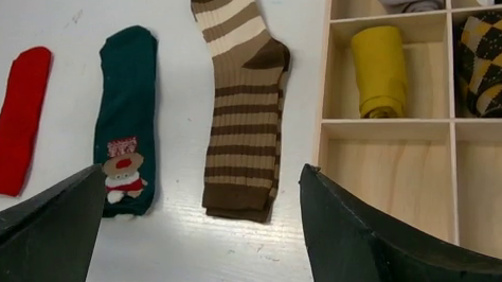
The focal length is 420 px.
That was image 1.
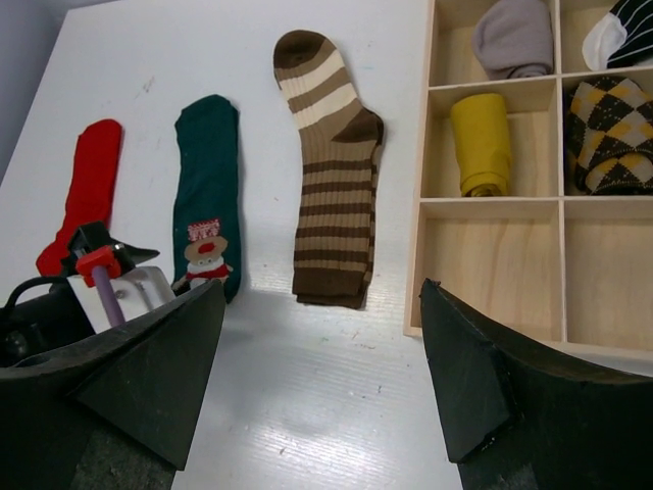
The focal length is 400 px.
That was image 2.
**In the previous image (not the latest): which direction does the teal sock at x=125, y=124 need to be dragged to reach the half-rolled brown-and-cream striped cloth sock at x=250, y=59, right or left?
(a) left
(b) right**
(b) right

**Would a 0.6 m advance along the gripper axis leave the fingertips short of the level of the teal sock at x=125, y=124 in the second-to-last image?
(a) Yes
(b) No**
(b) No

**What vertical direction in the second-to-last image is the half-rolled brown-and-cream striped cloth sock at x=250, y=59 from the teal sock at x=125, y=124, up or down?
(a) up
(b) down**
(a) up

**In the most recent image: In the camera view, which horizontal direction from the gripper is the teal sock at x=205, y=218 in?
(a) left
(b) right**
(a) left

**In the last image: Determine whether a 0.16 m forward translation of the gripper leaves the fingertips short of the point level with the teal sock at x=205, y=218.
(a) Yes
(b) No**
(a) Yes

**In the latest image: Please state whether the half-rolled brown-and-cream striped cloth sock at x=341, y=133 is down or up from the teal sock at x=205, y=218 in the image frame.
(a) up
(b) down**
(a) up

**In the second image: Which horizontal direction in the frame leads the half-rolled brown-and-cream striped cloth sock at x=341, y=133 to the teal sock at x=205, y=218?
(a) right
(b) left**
(b) left

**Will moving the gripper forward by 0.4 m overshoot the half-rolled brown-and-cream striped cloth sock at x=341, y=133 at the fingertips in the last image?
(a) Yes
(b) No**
(a) Yes

